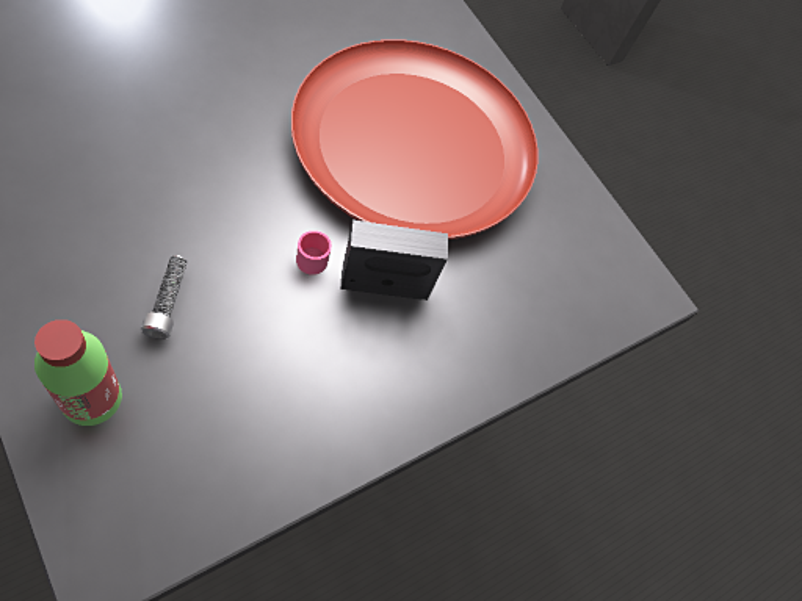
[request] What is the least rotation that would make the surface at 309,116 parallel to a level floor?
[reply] 23°
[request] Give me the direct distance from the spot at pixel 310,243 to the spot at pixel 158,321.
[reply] 0.161 m
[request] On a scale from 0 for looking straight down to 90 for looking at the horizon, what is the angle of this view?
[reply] 30°
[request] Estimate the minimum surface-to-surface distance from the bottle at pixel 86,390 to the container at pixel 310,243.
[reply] 0.190 m
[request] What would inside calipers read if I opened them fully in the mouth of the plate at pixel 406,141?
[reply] 0.264 m
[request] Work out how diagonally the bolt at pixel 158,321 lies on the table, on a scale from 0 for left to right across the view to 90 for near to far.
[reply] 83°
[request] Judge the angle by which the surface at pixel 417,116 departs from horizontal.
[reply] 0°
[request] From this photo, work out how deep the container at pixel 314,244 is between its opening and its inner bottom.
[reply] 0.027 m
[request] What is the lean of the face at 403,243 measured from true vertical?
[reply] 90°
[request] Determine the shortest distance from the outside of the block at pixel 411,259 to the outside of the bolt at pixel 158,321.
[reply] 0.141 m
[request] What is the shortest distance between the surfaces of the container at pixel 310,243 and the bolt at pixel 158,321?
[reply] 0.099 m
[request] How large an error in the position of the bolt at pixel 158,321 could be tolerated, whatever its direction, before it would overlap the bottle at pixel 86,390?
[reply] 0.042 m
